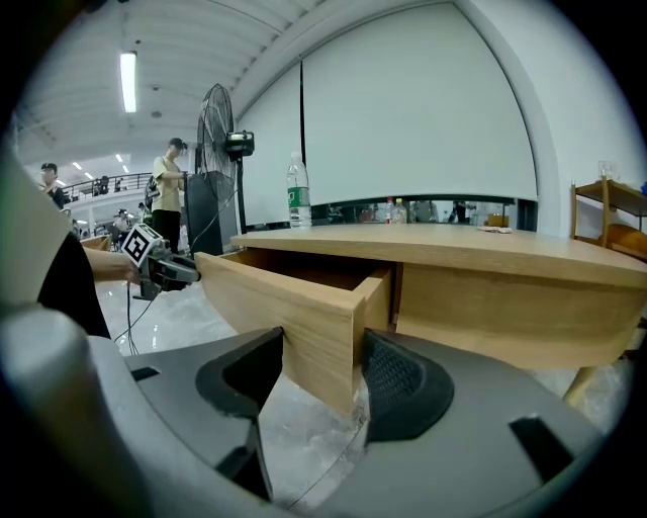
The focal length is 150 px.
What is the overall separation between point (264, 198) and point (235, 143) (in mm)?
1149

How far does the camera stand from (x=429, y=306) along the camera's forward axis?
5.20 inches

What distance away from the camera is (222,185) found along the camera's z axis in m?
1.067

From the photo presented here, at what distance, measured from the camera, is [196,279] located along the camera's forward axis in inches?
10.67

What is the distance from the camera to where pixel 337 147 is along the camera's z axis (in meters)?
1.096

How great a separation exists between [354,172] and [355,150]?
177 millimetres

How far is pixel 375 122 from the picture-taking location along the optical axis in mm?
862

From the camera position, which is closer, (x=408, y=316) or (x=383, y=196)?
(x=408, y=316)

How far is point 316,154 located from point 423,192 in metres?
0.953

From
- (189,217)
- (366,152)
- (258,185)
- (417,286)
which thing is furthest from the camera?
(258,185)

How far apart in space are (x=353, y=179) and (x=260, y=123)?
179.9cm

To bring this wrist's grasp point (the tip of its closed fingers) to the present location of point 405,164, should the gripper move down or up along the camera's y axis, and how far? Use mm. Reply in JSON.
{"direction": "up", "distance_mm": 646}

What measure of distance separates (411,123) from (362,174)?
49.5 cm

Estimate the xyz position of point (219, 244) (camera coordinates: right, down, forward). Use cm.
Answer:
(-99.9, -11.3, 131.1)

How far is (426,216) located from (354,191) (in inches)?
21.59

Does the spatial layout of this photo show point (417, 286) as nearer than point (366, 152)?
Yes

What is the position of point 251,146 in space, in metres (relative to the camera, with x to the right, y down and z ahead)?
(-0.463, -0.708, 0.804)

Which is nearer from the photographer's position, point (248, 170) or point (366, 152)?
point (366, 152)

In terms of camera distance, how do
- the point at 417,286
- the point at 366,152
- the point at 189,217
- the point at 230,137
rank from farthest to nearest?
the point at 189,217
the point at 366,152
the point at 230,137
the point at 417,286

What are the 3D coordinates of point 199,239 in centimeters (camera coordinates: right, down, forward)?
(-121.8, -16.6, 126.1)

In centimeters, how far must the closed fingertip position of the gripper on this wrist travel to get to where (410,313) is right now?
10.9

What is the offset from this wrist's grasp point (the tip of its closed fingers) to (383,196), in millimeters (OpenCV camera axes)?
(425, -463, 870)

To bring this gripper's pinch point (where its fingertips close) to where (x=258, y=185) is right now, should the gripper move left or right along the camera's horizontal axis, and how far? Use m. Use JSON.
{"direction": "left", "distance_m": 0.891}

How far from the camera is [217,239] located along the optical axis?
1.298 metres

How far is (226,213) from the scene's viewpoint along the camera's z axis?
141.0 centimetres

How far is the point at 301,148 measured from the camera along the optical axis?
1315 millimetres

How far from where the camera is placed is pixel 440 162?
2.291 feet
